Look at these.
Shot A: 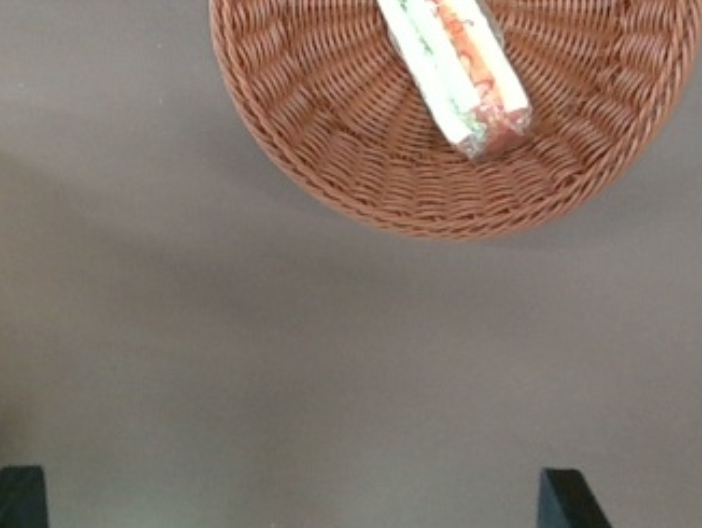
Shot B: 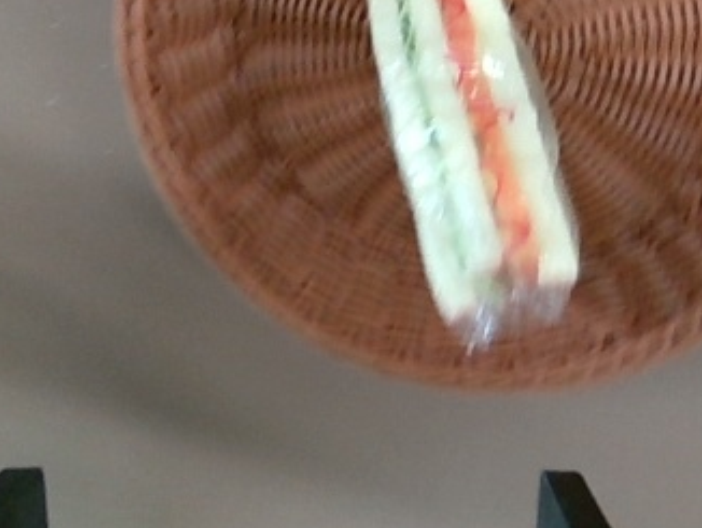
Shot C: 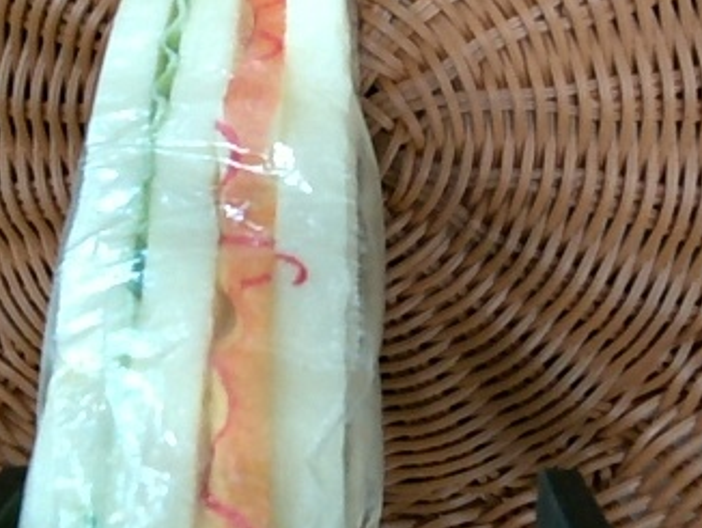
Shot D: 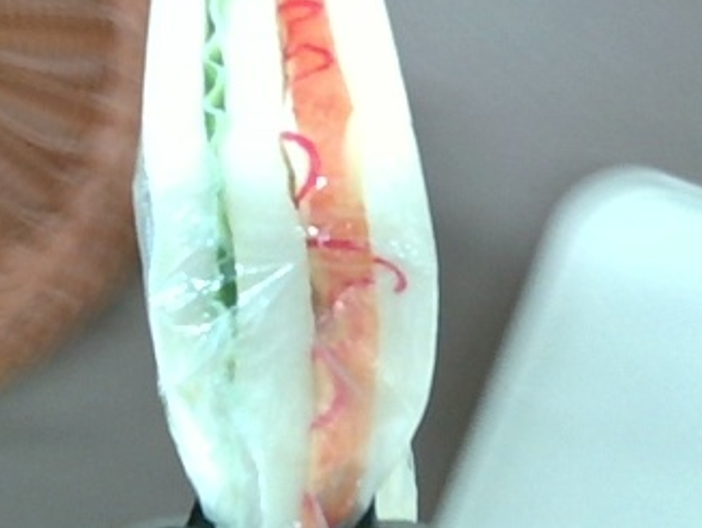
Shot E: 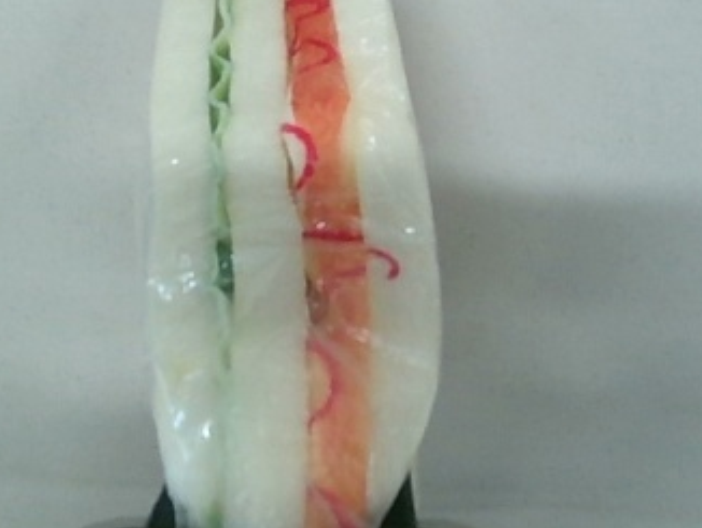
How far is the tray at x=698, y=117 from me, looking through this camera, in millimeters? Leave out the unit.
229
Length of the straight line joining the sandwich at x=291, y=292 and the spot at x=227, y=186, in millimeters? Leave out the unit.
20
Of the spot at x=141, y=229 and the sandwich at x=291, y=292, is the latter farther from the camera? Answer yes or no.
no
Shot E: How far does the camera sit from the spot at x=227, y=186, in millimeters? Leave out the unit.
132
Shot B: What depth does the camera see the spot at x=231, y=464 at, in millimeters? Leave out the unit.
489
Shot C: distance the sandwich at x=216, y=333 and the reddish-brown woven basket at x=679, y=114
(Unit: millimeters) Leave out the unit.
128
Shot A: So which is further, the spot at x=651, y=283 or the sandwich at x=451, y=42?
spot at x=651, y=283
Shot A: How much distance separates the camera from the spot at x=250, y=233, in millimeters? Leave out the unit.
611
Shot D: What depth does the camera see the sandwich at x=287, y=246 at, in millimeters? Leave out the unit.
124
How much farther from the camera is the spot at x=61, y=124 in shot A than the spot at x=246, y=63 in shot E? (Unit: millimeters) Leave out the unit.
460
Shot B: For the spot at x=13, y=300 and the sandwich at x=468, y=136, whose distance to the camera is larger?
spot at x=13, y=300
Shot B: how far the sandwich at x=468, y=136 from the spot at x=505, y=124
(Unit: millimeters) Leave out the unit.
13
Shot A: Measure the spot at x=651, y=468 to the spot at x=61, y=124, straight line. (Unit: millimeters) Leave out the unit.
508
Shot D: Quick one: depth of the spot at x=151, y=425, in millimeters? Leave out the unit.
362
